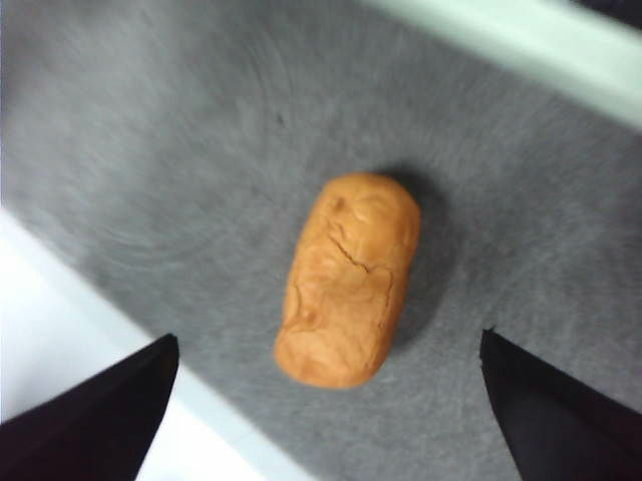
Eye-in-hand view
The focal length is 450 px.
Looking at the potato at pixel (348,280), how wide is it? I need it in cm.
4.6 centimeters

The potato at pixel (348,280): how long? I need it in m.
0.090 meters

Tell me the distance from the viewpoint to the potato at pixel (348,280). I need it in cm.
17.2 centimeters

